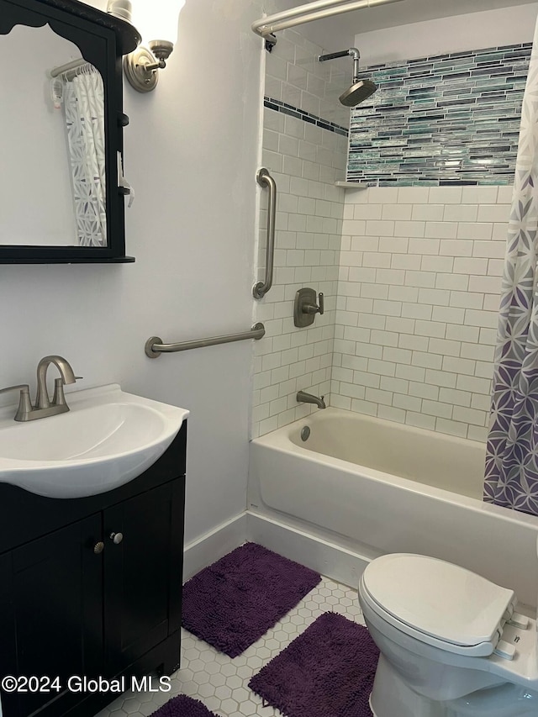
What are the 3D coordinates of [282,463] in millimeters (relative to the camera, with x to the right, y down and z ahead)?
(62, 472, 2455)

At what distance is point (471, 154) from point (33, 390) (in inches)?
84.4

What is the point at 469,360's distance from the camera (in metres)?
2.66

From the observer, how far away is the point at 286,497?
247 centimetres

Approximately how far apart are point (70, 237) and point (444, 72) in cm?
195

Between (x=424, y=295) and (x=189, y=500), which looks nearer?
(x=189, y=500)

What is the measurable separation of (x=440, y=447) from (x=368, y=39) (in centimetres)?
208

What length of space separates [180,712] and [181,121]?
1.93 meters

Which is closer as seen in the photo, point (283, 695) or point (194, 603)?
point (283, 695)

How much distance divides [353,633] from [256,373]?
44.5 inches

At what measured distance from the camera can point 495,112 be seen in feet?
8.05

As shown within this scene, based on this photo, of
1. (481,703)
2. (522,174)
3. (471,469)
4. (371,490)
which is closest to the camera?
(481,703)

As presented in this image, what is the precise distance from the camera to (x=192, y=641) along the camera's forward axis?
198cm

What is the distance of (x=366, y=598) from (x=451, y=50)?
2375mm

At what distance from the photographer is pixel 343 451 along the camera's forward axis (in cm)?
300

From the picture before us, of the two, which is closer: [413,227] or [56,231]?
[56,231]

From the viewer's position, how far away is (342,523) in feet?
7.57

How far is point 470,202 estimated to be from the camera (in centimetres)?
256

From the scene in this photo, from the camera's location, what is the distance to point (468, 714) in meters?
1.54

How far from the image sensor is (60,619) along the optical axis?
1.39 meters

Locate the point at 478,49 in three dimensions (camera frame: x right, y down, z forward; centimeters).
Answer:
(94, -139, 245)

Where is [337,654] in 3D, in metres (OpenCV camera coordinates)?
(0.24, 1.05, 1.94)

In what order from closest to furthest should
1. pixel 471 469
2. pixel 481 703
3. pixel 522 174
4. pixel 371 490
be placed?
pixel 481 703 < pixel 522 174 < pixel 371 490 < pixel 471 469
